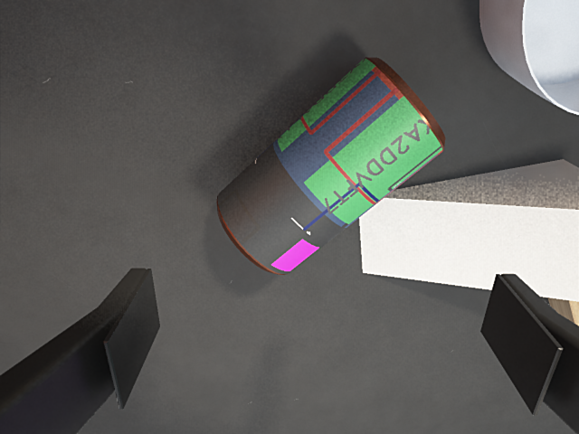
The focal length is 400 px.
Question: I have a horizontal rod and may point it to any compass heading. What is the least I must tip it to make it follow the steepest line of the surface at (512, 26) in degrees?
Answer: 85 deg

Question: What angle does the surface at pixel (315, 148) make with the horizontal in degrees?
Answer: 48 deg

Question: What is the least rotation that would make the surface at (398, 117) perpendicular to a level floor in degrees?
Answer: 69 deg

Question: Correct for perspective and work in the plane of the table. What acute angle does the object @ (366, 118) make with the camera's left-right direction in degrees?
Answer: 42 deg

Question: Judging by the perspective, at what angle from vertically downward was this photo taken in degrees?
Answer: 31 deg

